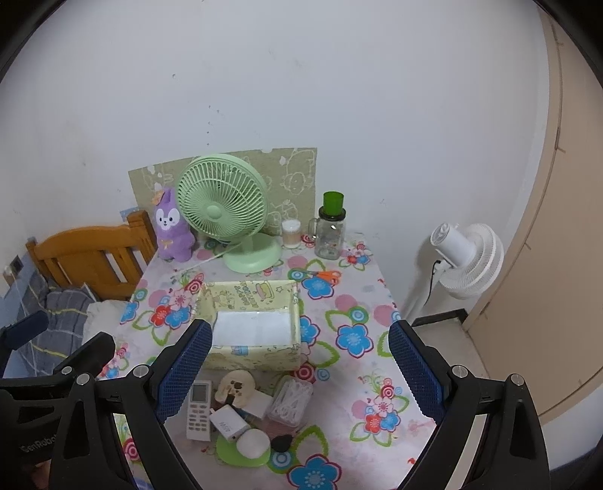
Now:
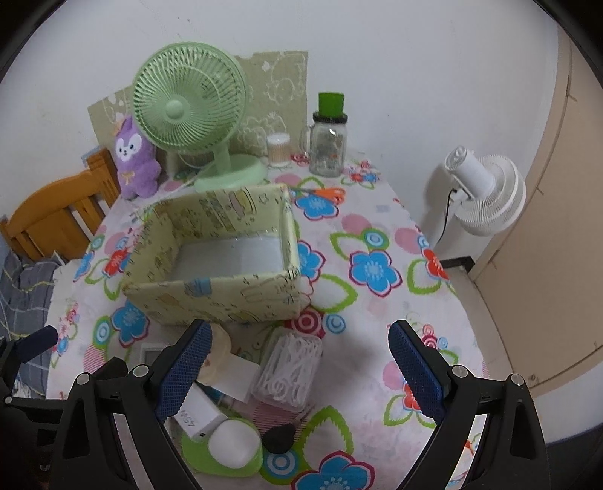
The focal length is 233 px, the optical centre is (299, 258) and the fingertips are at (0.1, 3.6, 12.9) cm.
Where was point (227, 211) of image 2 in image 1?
[254, 295]
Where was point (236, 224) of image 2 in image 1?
[259, 303]
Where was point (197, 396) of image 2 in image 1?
[232, 414]
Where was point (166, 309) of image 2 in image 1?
[213, 360]
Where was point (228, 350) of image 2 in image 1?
[253, 387]
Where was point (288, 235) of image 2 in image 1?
[295, 321]
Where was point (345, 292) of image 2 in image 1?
[331, 354]
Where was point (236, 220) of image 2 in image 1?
[260, 301]
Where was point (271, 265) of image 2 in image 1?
[283, 334]
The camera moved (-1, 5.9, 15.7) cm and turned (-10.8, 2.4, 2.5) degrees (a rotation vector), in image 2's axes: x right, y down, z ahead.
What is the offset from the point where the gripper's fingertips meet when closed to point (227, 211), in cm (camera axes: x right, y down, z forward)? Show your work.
Match in image 1: (254, 295)
Lens distortion: too large to triangulate
Estimated depth ≈ 32.1 cm
Right of the camera ≈ -10.4 cm
Down from the camera ≈ -6.8 cm
Offset = (right, down, depth) − fingertips = (-10.4, -6.8, 32.1) − (0.1, 3.6, 12.9) = (-10.5, -10.4, 19.2) cm
Between the fingers? no
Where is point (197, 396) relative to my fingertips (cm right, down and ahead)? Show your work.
Match in image 1: (232, 414)
Lens distortion: too large to triangulate
Estimated depth ≈ 19.1 cm
Right of the camera ≈ -10.5 cm
Down from the camera ≈ 14.2 cm
Offset = (right, down, depth) − fingertips = (-10.5, 14.2, 19.1) − (0.1, 3.6, 12.9) = (-10.6, 10.6, 6.2) cm
Between the fingers? no
